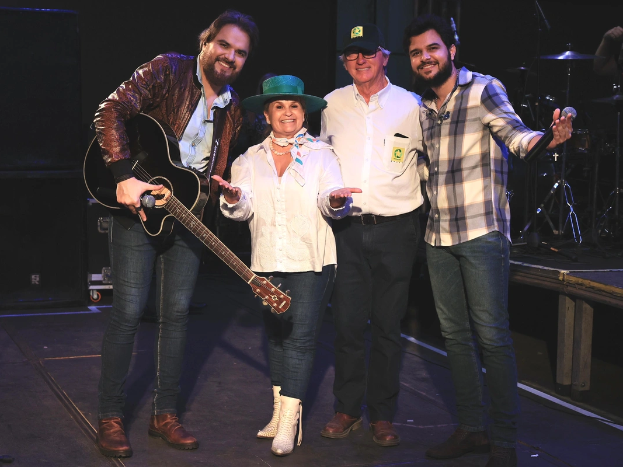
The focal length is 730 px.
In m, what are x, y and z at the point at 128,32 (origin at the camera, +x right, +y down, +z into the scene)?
(-2.23, -2.46, 8.95)

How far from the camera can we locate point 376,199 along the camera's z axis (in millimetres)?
3433

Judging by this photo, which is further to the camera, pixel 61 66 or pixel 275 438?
pixel 61 66

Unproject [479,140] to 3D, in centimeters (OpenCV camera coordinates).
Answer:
(72, -40, 315)

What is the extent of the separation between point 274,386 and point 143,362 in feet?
5.28

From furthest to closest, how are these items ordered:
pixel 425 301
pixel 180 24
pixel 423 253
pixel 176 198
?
pixel 180 24
pixel 425 301
pixel 423 253
pixel 176 198

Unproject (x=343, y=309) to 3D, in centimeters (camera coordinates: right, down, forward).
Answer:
(16, 37, 354)

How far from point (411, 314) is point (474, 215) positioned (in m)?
3.70

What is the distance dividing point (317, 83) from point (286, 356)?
696 cm

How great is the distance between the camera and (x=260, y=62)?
9500 millimetres

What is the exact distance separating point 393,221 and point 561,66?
908 centimetres

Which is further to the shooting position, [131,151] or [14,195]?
[14,195]

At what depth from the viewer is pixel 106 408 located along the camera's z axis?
3274 mm

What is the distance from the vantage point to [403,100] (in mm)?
3529

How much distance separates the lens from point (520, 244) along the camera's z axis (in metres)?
6.02

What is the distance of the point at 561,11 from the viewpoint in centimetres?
1143

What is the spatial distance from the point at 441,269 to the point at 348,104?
36.2 inches

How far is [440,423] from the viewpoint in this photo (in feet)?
12.5

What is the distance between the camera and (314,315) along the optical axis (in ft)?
10.8

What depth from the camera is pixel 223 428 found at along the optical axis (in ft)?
11.9

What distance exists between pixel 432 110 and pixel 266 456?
1723 millimetres

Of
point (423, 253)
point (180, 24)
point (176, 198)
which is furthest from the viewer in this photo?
point (180, 24)

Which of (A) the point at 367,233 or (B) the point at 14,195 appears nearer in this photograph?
(A) the point at 367,233
